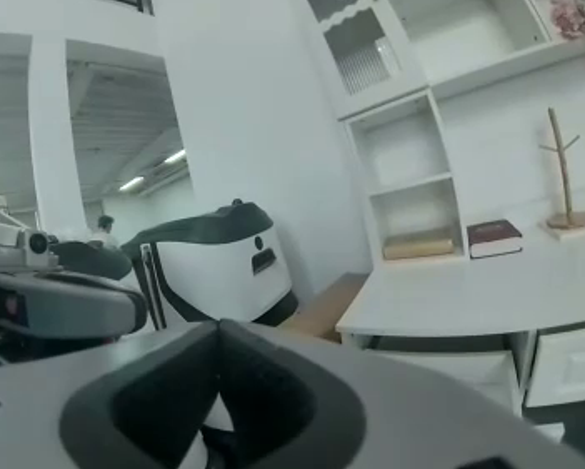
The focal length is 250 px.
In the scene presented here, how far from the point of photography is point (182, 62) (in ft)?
4.455

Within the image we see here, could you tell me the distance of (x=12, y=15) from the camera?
0.505 meters

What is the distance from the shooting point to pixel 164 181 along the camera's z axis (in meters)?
4.159

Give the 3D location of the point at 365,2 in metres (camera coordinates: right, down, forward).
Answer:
(0.285, -0.710, 0.626)

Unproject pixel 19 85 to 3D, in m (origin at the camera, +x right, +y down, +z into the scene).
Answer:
(-2.277, -1.256, 1.092)

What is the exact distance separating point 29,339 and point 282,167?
1190 mm

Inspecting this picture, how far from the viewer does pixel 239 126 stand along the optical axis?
1.274m

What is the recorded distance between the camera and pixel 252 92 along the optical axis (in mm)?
1175

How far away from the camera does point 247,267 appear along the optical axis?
890 mm

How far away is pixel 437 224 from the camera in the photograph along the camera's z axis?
953mm

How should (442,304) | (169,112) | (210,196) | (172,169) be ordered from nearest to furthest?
1. (442,304)
2. (210,196)
3. (169,112)
4. (172,169)

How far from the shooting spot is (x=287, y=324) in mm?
780

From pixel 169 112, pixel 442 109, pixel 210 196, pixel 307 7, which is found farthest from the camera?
pixel 169 112

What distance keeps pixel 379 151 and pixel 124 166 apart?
14.690 ft

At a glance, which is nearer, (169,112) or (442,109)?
(442,109)

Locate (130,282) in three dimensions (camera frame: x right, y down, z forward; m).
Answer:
(-0.419, 0.142, 0.577)

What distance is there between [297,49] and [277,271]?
100.5 centimetres

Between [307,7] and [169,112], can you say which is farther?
[169,112]

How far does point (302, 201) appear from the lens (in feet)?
3.957

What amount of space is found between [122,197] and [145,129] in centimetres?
190.5

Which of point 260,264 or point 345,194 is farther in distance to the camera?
point 345,194

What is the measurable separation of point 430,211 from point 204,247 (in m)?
0.844

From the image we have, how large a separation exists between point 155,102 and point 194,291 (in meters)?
2.633
